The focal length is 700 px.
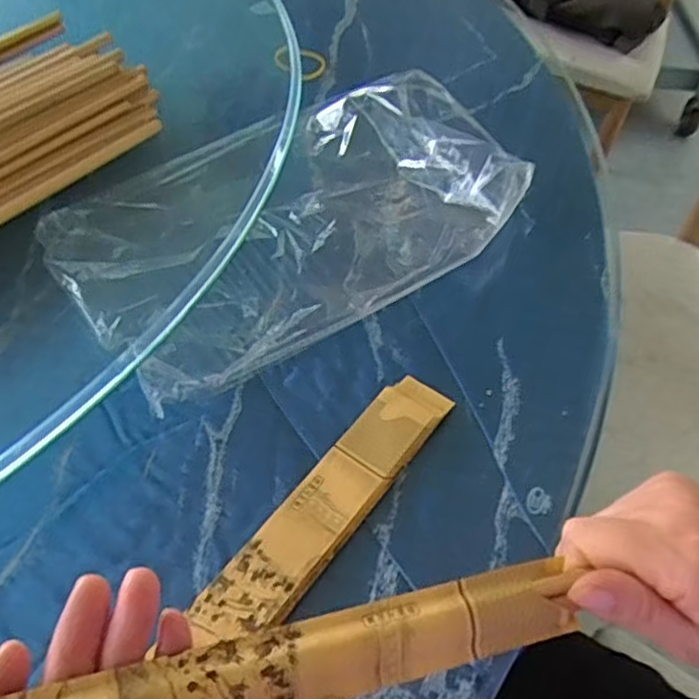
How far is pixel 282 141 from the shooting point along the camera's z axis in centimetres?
47.7

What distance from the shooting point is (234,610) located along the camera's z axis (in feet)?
0.969

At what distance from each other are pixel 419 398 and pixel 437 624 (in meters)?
0.144

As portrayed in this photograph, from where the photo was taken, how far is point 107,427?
14.08 inches

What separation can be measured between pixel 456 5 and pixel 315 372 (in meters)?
0.447

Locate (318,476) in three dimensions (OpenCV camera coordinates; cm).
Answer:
(-1.5, 6.1, 33.6)

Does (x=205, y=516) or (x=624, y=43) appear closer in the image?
(x=205, y=516)

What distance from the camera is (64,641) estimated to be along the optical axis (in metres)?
0.213

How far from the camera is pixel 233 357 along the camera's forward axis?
0.389 metres

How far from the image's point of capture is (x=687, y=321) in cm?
86.6

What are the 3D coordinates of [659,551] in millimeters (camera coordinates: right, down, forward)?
(114, 74, 257)

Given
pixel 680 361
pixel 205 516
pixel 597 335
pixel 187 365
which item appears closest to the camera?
pixel 205 516

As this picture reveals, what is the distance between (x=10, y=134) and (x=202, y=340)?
18.0 centimetres

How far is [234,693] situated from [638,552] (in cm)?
15.3

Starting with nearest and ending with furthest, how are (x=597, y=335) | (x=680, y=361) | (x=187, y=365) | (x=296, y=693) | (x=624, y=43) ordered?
(x=296, y=693)
(x=187, y=365)
(x=597, y=335)
(x=680, y=361)
(x=624, y=43)

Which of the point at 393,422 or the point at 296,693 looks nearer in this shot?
the point at 296,693

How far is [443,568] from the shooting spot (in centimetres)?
32.0

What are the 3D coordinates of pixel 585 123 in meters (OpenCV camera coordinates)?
(0.190, -0.182, 0.563)

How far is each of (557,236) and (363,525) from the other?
0.254m

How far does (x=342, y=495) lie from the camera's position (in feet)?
1.086

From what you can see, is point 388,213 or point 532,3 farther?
point 532,3

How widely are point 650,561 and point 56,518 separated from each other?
25.7cm

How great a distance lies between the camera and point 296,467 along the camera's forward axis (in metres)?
0.349
